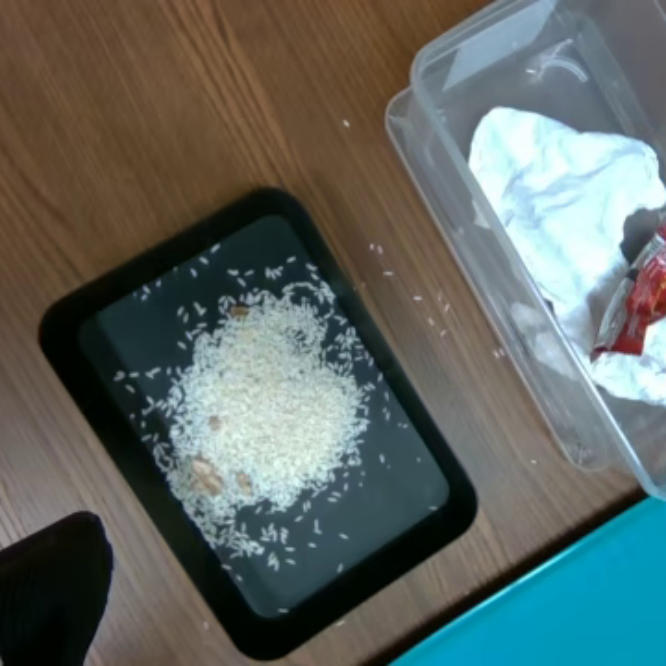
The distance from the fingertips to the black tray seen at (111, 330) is 0.372 m.
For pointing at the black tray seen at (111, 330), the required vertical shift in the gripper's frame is down.
